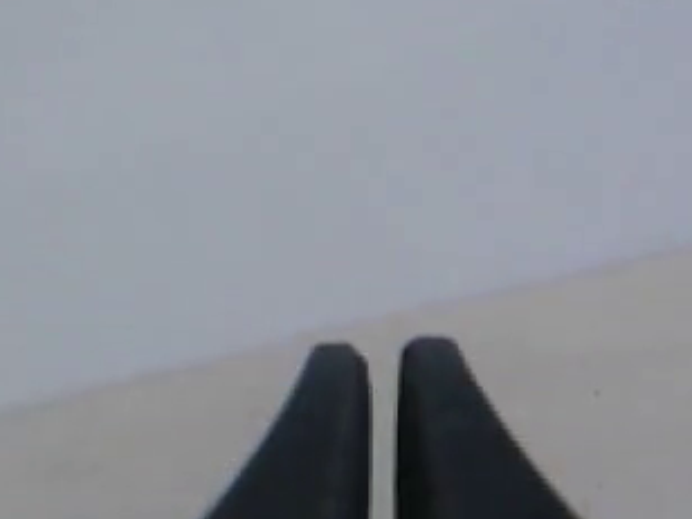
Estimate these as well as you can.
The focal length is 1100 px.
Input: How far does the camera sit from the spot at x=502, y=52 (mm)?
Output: The distance between the lens and the spot at x=502, y=52 is 584 millimetres.
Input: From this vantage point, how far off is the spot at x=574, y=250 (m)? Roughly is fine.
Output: The estimated depth of the spot at x=574, y=250 from the camera is 0.65 metres.
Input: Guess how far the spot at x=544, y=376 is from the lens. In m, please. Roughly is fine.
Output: The z-distance from the camera to the spot at x=544, y=376 is 0.61 metres.
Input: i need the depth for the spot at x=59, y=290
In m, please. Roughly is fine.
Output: The spot at x=59, y=290 lies at roughly 0.75 metres from the camera.
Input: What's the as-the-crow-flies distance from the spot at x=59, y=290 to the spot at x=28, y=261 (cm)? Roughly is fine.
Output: distance from the spot at x=59, y=290 to the spot at x=28, y=261 is roughly 3 centimetres
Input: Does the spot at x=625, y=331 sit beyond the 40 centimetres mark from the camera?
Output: yes
